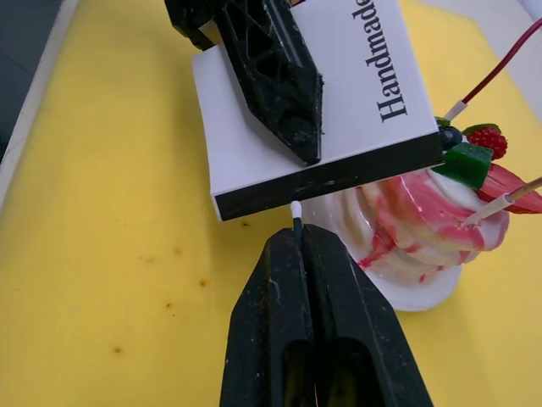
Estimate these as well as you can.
(1) What is the true length of the black striking strip at <409, 156>, not its size in pixels? Answer in a sentence.
Solution: At full length, the black striking strip at <409, 156> measures close to 7.9 cm.
(2) depth from camera for the black striking strip at <409, 156>
Answer in a sentence.
Solution: From the lens, the black striking strip at <409, 156> is about 10.7 cm away.
